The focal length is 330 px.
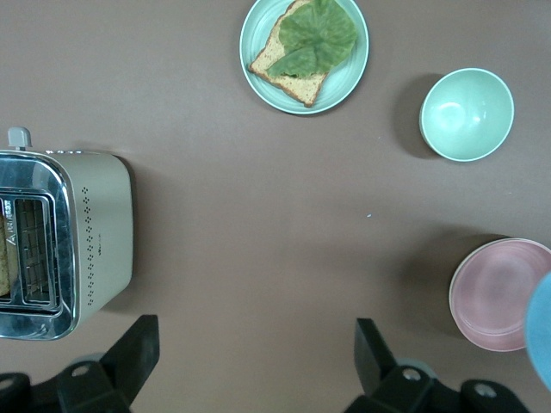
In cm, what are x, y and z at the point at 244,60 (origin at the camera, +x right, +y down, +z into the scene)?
(-5.2, -23.5, 52.2)

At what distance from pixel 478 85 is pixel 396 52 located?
0.134 meters

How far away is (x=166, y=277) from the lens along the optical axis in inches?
23.87

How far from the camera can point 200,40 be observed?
0.538 metres

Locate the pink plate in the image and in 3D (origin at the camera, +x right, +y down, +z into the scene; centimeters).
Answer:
(499, 293), at (38.2, 14.4, 57.1)

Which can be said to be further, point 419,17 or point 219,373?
point 219,373

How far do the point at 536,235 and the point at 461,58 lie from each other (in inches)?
12.79

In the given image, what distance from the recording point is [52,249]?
420 millimetres

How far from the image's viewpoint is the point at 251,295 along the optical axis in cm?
60.5

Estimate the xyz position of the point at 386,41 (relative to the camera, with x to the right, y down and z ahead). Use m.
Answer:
(0.173, -0.268, 0.527)

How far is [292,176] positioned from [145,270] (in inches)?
12.41

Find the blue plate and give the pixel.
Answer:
(542, 332)

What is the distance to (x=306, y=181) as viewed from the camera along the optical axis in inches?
22.34

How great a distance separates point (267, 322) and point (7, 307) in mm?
389

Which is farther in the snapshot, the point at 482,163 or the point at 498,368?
the point at 498,368

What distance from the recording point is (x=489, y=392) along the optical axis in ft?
0.305

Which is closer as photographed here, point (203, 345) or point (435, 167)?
point (435, 167)

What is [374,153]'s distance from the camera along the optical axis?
55.6 cm

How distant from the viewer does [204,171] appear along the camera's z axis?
0.572 m
